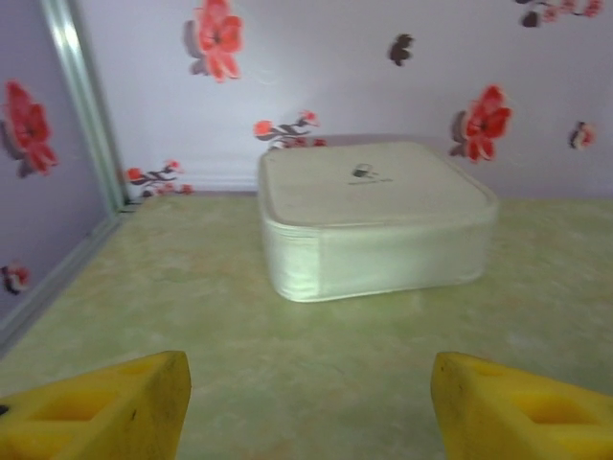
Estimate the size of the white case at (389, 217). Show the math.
Physical size ≈ 24.6 cm
Edges: (263, 228), (497, 209)
Size in pixels = √((497 − 263)² + (228 − 209)²) = 235 px
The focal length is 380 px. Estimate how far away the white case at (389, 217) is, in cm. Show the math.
Depth = focal length × physical size ÷ size in pixels = 380 × 24.6 ÷ 235 = 39.8 cm
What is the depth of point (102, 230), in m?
0.594
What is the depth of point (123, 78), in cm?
57.4
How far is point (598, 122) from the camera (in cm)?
57.1
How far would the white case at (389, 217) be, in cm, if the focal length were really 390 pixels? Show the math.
Depth = focal length × physical size ÷ size in pixels = 390 × 24.6 ÷ 235 = 40.8 cm
